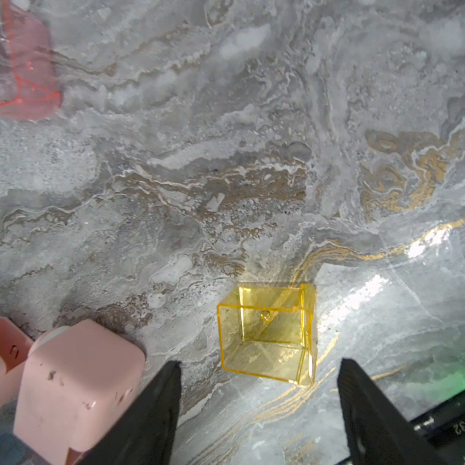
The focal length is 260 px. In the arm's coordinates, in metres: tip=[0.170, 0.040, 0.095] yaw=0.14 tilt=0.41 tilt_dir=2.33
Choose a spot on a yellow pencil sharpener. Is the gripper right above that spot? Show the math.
Yellow pencil sharpener: pixel (264, 317)
Going straight down, the gripper lands at: (295, 288)
Offset right in the picture ≈ -0.021 m
Offset up in the picture ≈ -0.023 m
Picture right, in the arm's axes = (cos(yaw), sin(yaw)) = (cos(0.14), sin(0.14)) = (0.990, 0.140)
Picture up, in the arm's axes = (-sin(yaw), cos(yaw)) = (-0.140, 0.990)
Move = offset right * picture right + offset up * picture up = -0.021 * (0.990, 0.140) + (-0.023) * (-0.140, 0.990) = (-0.018, -0.026) m
Target = tip + move = (0.170, 0.040) + (-0.018, -0.026) = (0.152, 0.014) m
Distance to move = sqrt((-0.018)^2 + (-0.026)^2) = 0.032 m
Lined up (within 0.02 m)? 0.032 >= 0.02, so no
